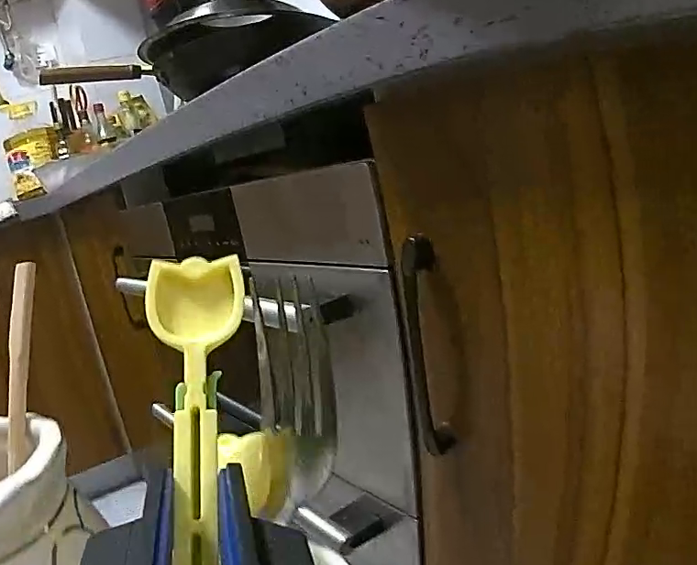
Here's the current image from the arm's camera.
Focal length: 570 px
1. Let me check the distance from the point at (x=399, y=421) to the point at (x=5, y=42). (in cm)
Somewhere around 178.0 centimeters.
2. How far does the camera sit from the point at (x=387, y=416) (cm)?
Approximately 43.6 centimeters.
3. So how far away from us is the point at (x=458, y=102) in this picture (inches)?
Its depth is about 11.9 inches.
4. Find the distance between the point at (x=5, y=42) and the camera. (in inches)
Approximately 58.3 inches.
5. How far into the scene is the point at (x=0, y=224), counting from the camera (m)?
Looks like 1.061 meters.
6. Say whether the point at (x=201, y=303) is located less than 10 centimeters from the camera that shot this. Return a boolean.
False
